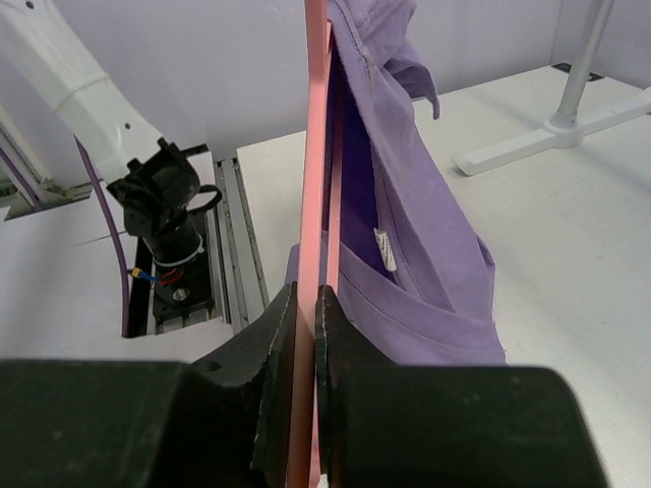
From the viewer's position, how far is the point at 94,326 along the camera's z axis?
0.461 metres

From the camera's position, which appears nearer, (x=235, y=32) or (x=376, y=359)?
(x=376, y=359)

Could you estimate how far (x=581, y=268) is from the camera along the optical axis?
0.411 meters

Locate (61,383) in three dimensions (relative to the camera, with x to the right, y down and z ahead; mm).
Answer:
(-22, 11, 33)

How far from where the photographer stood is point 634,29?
674mm

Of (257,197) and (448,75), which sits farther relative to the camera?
(448,75)

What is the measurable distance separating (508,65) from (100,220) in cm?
84.1

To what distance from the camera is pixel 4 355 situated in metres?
0.449

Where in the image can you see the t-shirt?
[427, 255]

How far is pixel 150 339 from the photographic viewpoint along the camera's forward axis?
1.417 feet

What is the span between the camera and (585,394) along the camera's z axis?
0.111 ft

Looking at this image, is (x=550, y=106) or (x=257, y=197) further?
(x=550, y=106)

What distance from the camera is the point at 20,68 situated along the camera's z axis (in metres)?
0.365

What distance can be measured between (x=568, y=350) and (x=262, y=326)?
1.125 feet

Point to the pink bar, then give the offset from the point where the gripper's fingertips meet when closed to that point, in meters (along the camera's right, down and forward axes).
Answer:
(316, 153), offset (0.003, -0.052, -0.005)

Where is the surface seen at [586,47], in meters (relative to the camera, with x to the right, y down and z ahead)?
(0.333, -0.259, 0.503)

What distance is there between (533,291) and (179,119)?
0.637m

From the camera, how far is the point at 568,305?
0.381m

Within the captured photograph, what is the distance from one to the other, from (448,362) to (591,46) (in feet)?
1.559
